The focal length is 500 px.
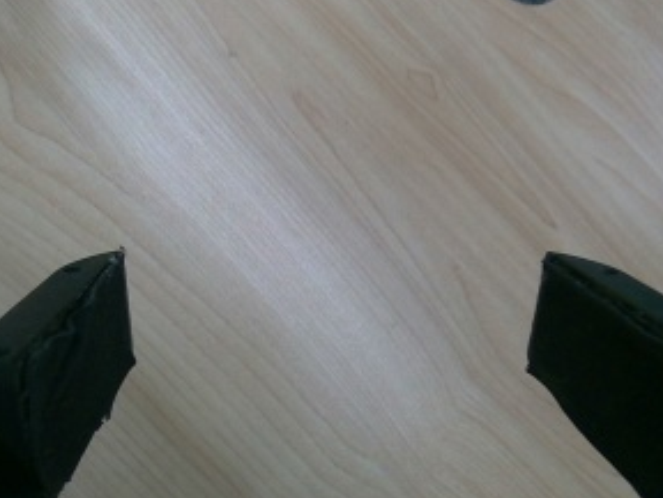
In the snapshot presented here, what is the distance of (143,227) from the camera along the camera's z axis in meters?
0.219

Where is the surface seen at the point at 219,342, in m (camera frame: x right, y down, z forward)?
(-0.051, 0.042, 0.223)

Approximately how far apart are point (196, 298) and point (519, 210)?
0.563 feet

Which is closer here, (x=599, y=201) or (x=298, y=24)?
(x=298, y=24)

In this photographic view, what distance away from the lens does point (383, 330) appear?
245 mm

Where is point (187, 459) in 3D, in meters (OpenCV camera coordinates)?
(-0.063, 0.092, 0.215)

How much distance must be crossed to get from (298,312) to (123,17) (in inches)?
6.36

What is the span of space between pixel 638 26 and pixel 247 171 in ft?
0.817

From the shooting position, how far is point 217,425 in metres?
0.220

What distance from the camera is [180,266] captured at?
222 mm

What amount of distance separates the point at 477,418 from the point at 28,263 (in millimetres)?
221

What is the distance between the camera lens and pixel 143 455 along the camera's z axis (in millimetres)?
210

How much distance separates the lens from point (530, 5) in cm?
28.9

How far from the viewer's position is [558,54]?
0.289 metres

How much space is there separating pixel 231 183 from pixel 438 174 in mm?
106

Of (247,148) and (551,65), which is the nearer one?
(247,148)

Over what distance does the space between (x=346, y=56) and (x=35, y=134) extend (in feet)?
0.502

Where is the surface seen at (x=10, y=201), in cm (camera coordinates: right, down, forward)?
(-14.0, -2.1, 20.5)

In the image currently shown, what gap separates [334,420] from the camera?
23.4 centimetres

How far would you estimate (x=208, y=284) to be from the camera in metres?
0.225

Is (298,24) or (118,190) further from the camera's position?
(298,24)
